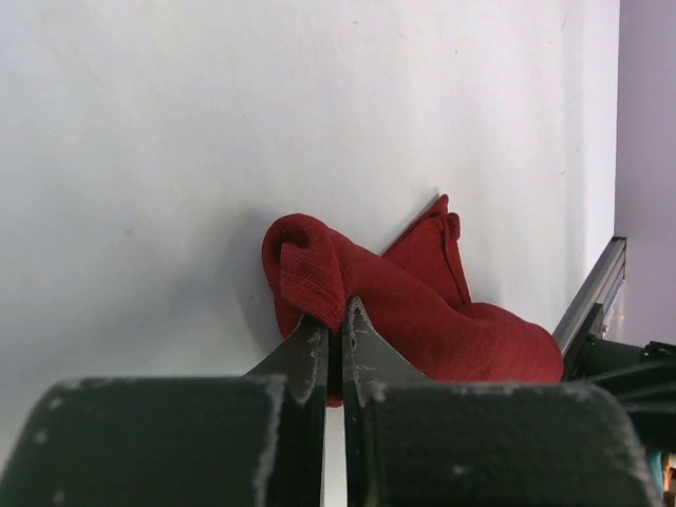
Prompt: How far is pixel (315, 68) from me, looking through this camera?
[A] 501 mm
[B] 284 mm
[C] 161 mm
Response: C

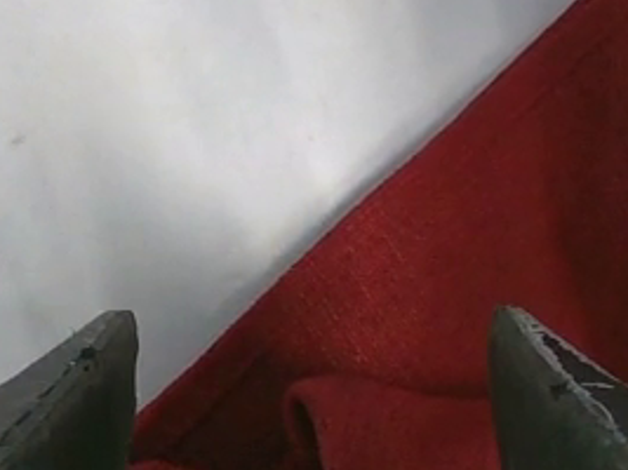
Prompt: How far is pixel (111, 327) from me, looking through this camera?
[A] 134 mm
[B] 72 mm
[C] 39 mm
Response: A

